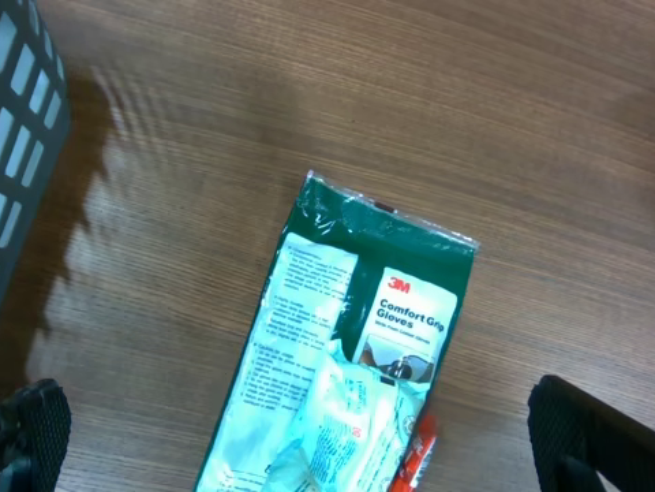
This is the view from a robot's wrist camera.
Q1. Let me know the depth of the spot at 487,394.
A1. 0.327 m

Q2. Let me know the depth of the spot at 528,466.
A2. 0.327 m

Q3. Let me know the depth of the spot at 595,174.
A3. 0.368 m

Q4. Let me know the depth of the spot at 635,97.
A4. 0.385 m

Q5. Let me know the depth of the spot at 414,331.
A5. 0.306 m

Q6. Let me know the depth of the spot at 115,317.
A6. 0.284 m

